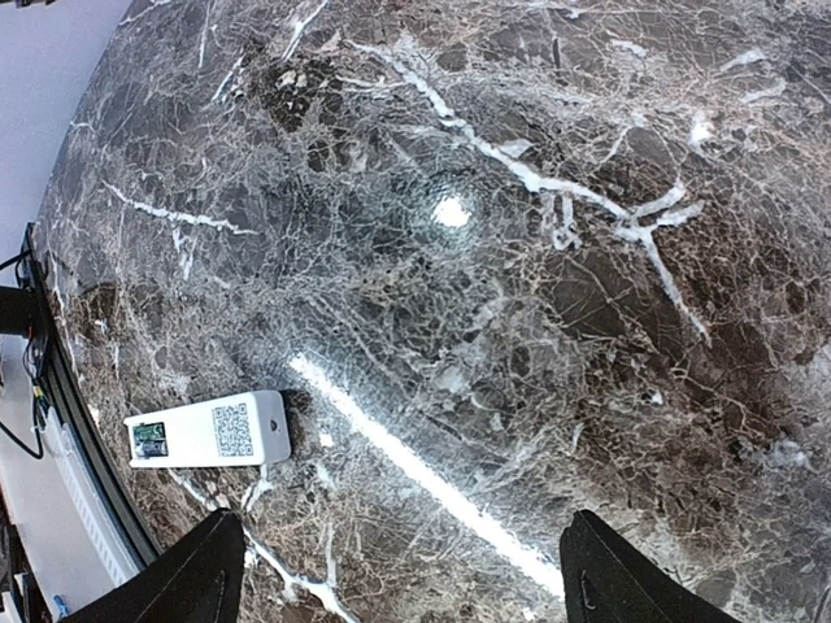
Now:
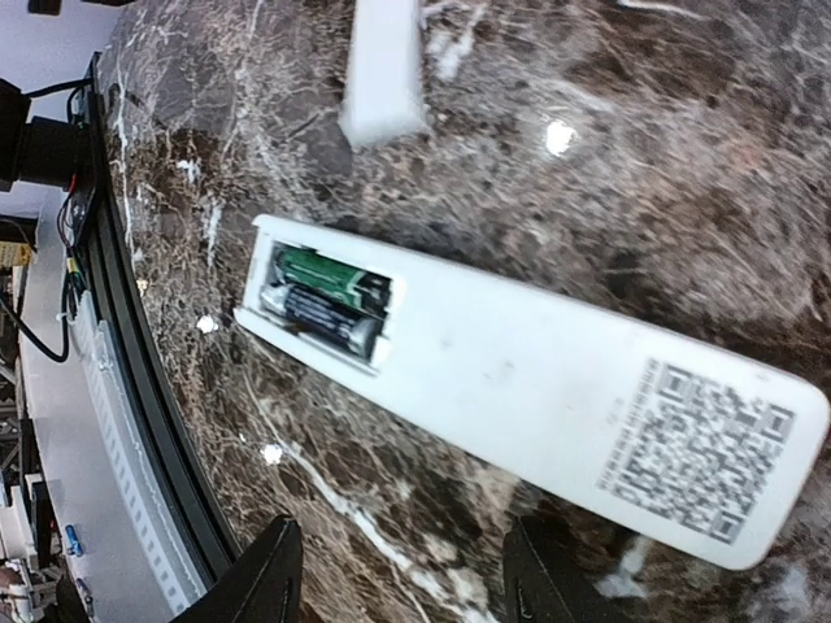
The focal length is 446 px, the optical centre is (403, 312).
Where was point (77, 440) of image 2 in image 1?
[56, 517]
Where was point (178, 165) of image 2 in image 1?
[95, 323]
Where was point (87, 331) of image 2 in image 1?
[55, 434]
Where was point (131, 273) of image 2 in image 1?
[79, 390]
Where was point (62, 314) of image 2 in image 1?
[35, 427]
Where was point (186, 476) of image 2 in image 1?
[121, 501]
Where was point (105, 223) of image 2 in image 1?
[58, 360]
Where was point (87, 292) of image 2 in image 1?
[51, 407]
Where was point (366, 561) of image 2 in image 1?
[192, 506]
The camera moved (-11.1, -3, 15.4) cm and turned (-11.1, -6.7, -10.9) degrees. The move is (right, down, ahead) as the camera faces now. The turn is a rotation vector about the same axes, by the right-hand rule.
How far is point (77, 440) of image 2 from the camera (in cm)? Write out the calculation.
Match in image 1: (56, 517)
Lens distortion: too large to triangulate
Depth ~ 32.2 cm
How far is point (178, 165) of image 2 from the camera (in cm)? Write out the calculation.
Match in image 1: (95, 323)
Lens distortion: too large to triangulate
Depth ~ 20.9 cm
